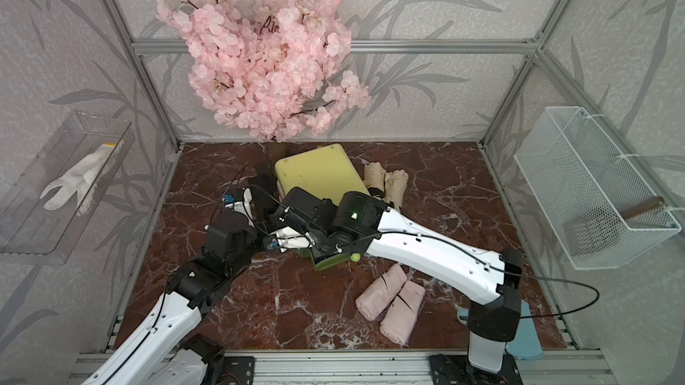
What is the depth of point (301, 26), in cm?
64.3
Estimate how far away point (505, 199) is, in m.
1.112
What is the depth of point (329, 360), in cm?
77.9
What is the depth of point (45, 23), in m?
0.688
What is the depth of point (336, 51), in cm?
64.2
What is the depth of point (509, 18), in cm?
92.3
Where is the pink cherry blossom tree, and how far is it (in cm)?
(274, 58), 71.5 cm
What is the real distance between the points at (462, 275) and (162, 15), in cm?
65.3
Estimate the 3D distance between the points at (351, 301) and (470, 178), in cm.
60.3
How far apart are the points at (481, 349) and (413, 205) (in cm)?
51.6
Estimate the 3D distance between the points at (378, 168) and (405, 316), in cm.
46.6
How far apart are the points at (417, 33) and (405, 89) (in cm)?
20.1
